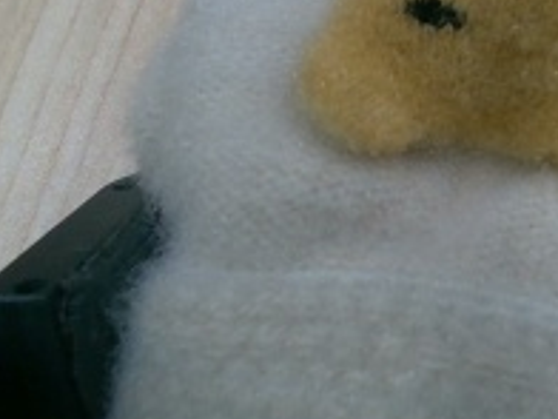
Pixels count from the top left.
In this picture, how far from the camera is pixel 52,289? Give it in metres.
0.068 metres.
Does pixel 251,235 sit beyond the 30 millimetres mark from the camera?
Yes.
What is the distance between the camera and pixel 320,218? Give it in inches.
3.0 inches.
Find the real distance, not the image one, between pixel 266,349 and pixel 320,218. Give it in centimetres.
1.7 centimetres.
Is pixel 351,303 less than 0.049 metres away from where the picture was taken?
No.
